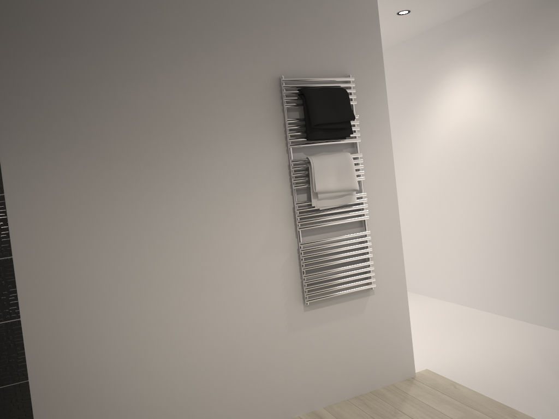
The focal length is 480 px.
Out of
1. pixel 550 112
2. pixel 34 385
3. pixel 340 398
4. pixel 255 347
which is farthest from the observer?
pixel 550 112

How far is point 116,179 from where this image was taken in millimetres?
2334

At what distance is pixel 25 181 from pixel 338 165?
1586 millimetres

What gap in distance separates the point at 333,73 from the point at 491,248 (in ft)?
7.26

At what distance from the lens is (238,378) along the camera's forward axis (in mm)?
2576

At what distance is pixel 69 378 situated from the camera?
2.24 metres

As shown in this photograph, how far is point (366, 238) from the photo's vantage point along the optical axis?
287 cm

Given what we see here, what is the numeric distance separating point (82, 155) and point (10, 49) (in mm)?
551

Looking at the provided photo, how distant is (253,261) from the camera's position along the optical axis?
2618 millimetres

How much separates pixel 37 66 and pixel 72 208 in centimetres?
66

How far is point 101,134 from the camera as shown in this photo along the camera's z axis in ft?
7.58

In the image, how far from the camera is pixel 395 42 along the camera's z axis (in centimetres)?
472

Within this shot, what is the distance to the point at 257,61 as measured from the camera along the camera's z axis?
8.68 ft

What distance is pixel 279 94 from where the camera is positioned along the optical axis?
2.70 metres

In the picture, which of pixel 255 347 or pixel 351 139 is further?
pixel 351 139

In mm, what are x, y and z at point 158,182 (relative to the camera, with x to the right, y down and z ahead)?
(-606, -56, 2414)

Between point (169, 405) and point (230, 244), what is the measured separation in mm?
855

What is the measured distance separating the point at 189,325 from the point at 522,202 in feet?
8.88

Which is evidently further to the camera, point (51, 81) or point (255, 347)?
point (255, 347)

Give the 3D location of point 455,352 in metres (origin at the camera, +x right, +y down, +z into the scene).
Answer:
(1.23, 1.11, 3.37)

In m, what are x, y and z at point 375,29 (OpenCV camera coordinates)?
(0.59, -1.01, 2.97)

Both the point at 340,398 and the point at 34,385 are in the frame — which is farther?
the point at 340,398

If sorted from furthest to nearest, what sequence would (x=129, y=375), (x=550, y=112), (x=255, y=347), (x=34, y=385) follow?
(x=550, y=112) > (x=255, y=347) > (x=129, y=375) > (x=34, y=385)
